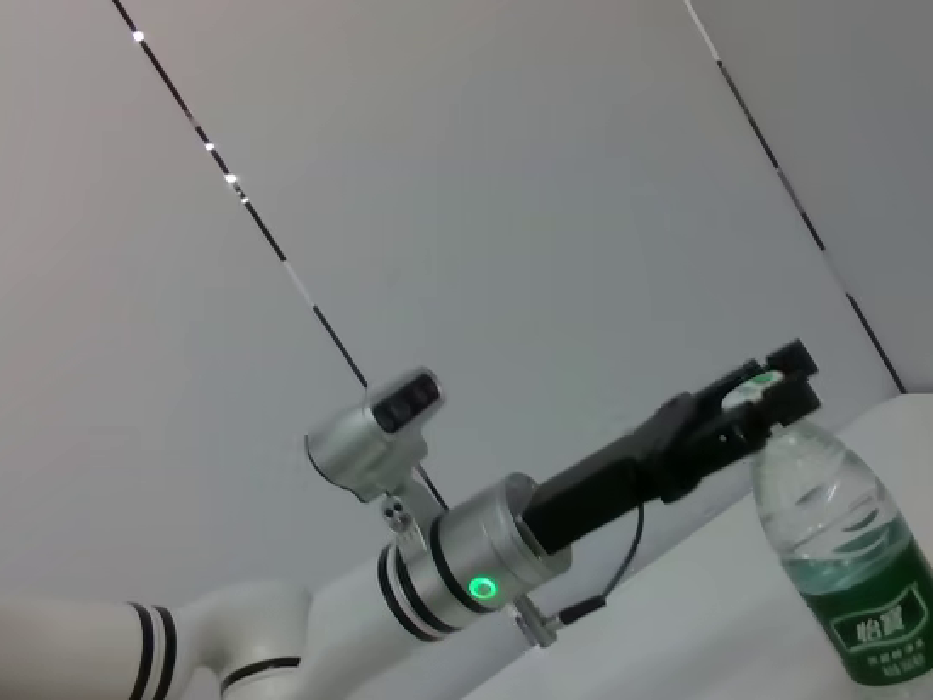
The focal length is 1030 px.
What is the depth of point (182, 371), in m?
0.800
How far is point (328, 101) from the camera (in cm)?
81.3
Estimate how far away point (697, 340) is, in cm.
89.2
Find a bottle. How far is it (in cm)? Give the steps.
Pixel: (857, 578)
Edges: (807, 607), (916, 544)
Apparent span = √((916 - 807)² + (607 - 544)²) = 126 px
Real span ≈ 5.7 cm
Distance = focal length × real span / apparent span = 1030 × 5.7 / 126 = 46.6 cm
